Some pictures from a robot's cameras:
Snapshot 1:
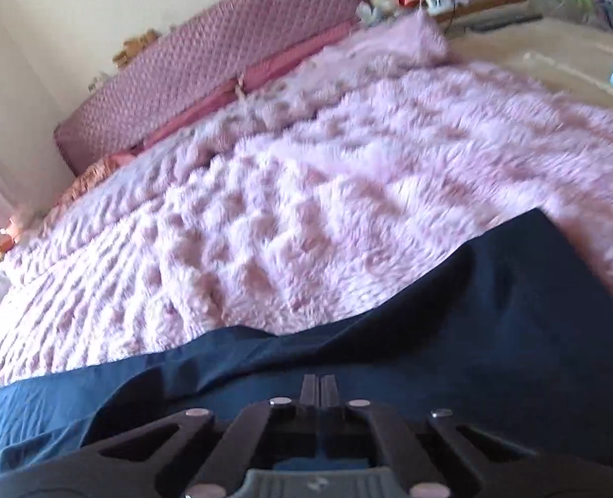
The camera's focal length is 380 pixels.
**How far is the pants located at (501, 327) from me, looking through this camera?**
From the lens, the pants located at (501, 327) are about 17.5 cm away.

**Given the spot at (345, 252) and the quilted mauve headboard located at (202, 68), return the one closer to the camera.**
The spot at (345, 252) and the quilted mauve headboard located at (202, 68) differ in depth, and the closer of them is the spot at (345, 252).

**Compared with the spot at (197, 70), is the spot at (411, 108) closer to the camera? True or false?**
True

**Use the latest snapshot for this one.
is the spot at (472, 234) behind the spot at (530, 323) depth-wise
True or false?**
True

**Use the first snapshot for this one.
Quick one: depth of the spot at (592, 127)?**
The spot at (592, 127) appears at a camera distance of 28.9 cm.

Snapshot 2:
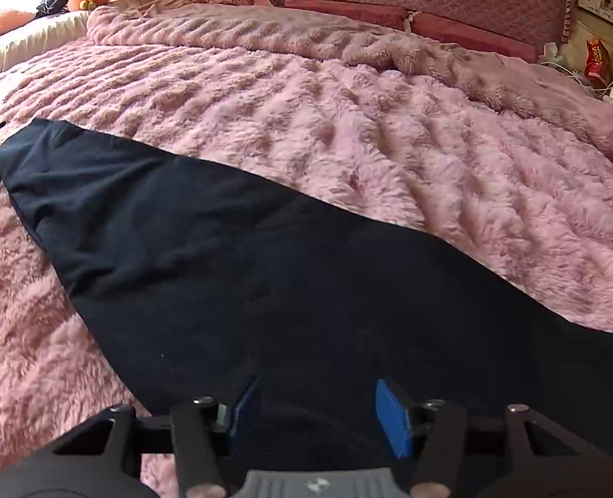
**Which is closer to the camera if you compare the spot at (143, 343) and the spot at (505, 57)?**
Between the spot at (143, 343) and the spot at (505, 57), the lens is nearest to the spot at (143, 343).

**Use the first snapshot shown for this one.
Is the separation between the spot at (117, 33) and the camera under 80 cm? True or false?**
False

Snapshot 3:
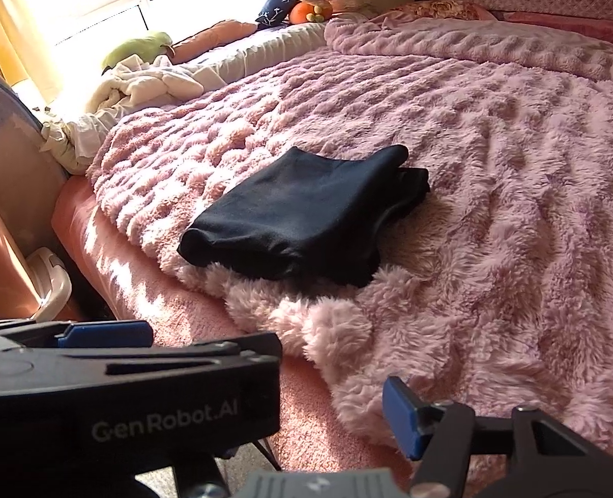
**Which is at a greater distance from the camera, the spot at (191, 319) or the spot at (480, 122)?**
In this photo, of the spot at (191, 319) and the spot at (480, 122), the more distant one is the spot at (480, 122).

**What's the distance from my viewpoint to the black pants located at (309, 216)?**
The scene depth at the black pants located at (309, 216) is 38.4 cm.

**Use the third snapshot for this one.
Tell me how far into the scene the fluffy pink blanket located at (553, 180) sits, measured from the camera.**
The picture puts the fluffy pink blanket located at (553, 180) at a depth of 37.7 cm.

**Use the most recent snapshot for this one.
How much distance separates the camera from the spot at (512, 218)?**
Seen from the camera, the spot at (512, 218) lies at a depth of 34.0 cm.

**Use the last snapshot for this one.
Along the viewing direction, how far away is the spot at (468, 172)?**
The picture puts the spot at (468, 172) at a depth of 42.9 cm.

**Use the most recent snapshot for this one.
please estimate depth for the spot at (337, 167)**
The estimated depth of the spot at (337, 167) from the camera is 49.4 cm.

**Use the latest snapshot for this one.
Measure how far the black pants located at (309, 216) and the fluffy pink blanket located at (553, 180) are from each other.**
The distance of the black pants located at (309, 216) from the fluffy pink blanket located at (553, 180) is about 29.2 cm.

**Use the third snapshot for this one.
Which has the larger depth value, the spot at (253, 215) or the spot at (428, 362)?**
Measured from the camera, the farther of the spot at (253, 215) and the spot at (428, 362) is the spot at (253, 215).

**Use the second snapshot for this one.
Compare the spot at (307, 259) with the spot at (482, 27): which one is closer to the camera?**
Between the spot at (307, 259) and the spot at (482, 27), the one more in the foreground is the spot at (307, 259).

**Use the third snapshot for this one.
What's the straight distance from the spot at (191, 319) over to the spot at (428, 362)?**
A string stretched from the spot at (191, 319) to the spot at (428, 362) would measure 27.9 cm.

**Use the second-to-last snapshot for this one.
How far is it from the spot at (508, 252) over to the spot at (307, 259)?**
Taking depth into account, the spot at (508, 252) and the spot at (307, 259) are 18.5 cm apart.

